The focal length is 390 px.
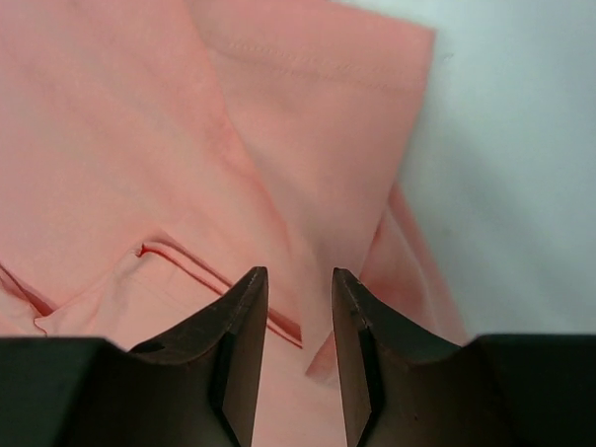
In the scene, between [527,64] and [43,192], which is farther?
[43,192]

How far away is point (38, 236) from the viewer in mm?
224

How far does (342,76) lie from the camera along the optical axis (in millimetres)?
168

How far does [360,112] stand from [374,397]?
13.0 cm

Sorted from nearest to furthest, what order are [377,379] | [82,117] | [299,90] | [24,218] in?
[377,379]
[299,90]
[82,117]
[24,218]

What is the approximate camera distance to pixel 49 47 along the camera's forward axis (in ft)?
0.617

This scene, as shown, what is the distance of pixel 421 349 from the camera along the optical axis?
7.1 centimetres

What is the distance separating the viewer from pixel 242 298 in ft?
0.357

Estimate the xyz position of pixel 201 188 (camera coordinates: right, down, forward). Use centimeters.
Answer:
(-5.1, -1.8, 20.5)

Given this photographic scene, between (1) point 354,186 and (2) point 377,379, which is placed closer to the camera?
(2) point 377,379

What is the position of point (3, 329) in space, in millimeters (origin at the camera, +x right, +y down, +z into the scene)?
(-185, 66, 242)

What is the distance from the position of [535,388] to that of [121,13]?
0.213 m

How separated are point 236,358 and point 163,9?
16.4 cm

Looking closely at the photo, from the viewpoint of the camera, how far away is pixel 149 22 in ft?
0.592

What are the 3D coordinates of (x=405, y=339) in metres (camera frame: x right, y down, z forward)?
(0.022, 0.023, 0.078)

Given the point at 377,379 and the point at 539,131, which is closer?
the point at 377,379

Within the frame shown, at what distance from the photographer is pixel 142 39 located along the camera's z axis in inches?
7.22

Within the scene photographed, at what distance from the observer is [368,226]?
0.571 feet

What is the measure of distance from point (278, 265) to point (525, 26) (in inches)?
6.39

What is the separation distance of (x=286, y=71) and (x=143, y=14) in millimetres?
75

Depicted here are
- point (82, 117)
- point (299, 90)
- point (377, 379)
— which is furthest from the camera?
point (82, 117)

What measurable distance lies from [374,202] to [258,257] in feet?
0.245

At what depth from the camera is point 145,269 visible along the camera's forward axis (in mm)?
219
